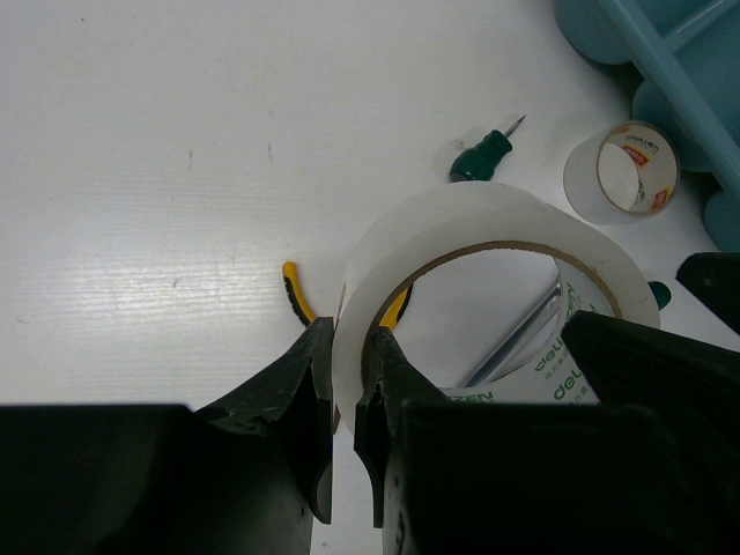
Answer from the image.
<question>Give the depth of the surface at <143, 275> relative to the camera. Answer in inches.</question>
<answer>approx. 14.3 in</answer>
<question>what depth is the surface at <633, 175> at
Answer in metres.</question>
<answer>approx. 0.437 m</answer>
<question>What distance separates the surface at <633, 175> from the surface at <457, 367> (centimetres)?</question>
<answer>approx. 25.5 cm</answer>
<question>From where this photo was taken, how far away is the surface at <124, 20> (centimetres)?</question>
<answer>approx. 36.4 cm</answer>
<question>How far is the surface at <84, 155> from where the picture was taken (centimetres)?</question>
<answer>approx. 35.8 cm</answer>
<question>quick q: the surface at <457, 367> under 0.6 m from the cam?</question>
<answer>yes</answer>
